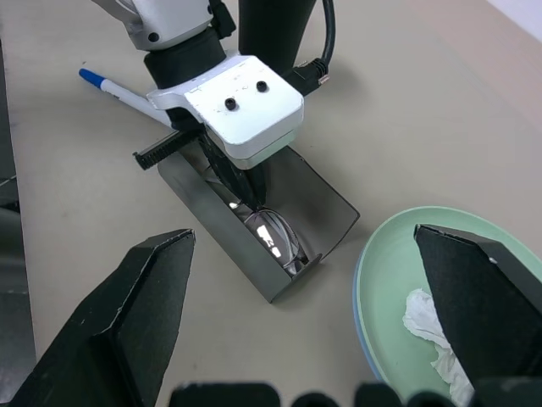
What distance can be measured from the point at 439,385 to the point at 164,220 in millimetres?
245

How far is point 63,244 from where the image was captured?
0.264 m

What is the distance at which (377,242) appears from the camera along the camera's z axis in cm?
27.6

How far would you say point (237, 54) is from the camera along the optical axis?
0.202 meters

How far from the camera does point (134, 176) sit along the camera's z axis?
0.989ft

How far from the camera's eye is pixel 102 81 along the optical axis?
348mm

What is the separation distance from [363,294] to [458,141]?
25.3 centimetres

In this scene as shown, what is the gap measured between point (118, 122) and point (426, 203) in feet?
1.051

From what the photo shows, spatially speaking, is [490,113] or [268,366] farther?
[490,113]

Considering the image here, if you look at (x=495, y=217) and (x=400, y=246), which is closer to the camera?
(x=400, y=246)

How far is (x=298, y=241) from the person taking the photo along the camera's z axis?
28.1cm

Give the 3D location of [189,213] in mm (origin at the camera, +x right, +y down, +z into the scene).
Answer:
(-66, 8, 285)

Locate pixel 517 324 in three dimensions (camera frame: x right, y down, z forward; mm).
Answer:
(49, 23, 64)

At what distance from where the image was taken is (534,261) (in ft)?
0.946

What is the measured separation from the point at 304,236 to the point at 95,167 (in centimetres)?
20.0

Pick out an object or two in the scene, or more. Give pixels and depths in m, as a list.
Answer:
- light blue plate [367,340]: 0.225 m
- blue cap [91,78]: 0.349 m
- crumpled white tissue [432,326]: 0.256 m

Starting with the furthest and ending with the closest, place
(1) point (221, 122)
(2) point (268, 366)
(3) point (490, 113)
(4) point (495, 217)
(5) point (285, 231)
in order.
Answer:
1. (3) point (490, 113)
2. (4) point (495, 217)
3. (5) point (285, 231)
4. (2) point (268, 366)
5. (1) point (221, 122)

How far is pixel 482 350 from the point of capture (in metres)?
0.073
